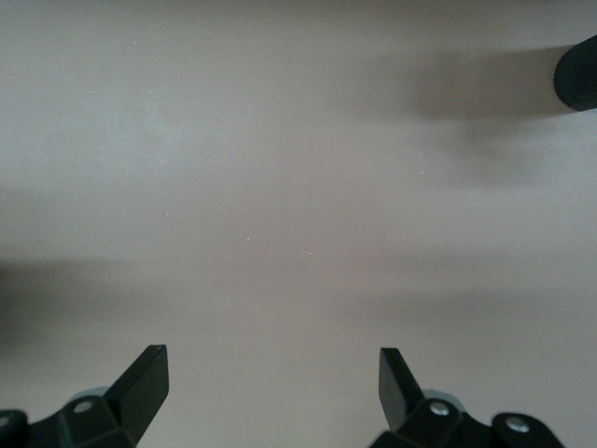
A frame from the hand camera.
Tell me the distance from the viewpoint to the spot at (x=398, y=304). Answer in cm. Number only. 58.1
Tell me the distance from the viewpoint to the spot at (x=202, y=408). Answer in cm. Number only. 60.7
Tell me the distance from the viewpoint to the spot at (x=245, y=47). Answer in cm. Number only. 53.0
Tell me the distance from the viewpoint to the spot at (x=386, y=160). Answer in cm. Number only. 55.0
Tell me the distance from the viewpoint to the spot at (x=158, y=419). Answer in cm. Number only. 61.1
